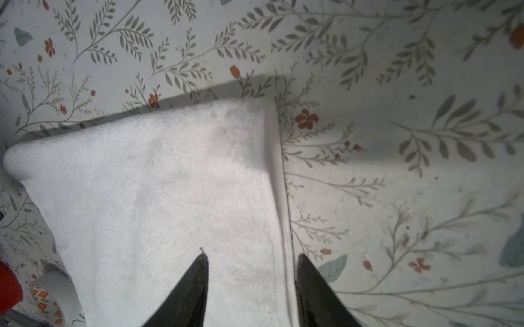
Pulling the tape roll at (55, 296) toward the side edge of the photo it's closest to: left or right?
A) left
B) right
A
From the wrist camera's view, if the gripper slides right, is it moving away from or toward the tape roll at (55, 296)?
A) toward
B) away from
B
